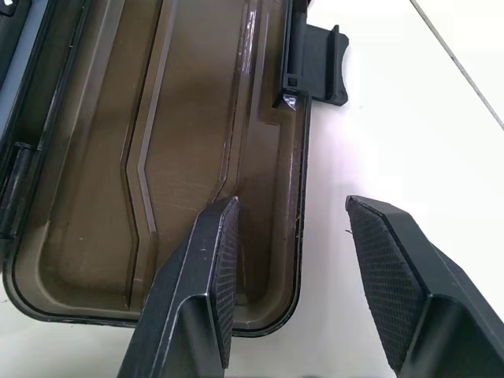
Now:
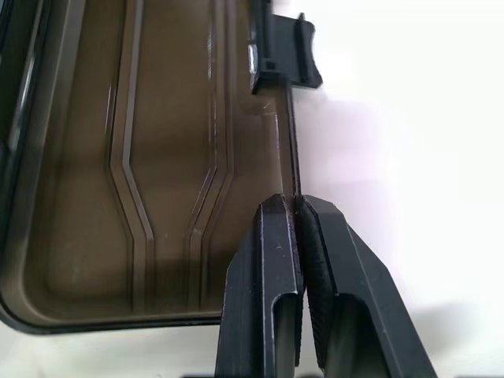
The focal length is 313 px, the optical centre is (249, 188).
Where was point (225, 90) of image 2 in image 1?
moved
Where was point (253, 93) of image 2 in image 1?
moved
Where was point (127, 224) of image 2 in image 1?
moved
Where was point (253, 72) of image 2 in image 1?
moved
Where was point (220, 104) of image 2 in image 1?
moved
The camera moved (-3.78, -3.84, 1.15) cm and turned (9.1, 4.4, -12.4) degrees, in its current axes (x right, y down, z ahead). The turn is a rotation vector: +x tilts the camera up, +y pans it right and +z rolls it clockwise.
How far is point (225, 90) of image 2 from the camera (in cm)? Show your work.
Match in image 1: it moved, so can't triangulate
Depth by eye ≈ 11.8 cm
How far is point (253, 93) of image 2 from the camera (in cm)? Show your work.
Match in image 1: it moved, so can't triangulate
Depth by eye ≈ 11.7 cm
